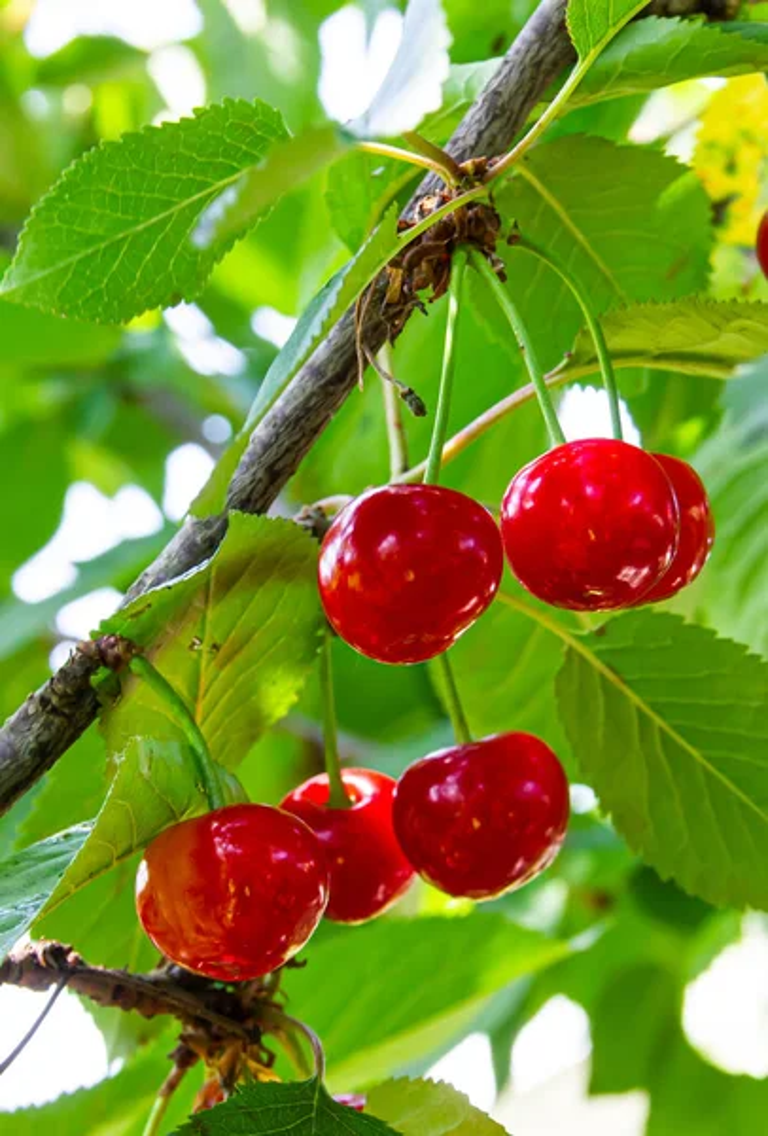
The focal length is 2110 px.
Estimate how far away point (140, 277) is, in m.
0.288
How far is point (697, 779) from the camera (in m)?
0.317
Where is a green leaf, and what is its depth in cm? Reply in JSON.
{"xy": [305, 347], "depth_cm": 25.0}
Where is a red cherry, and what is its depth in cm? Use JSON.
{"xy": [233, 890], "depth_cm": 25.5}
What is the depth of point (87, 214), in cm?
28.0
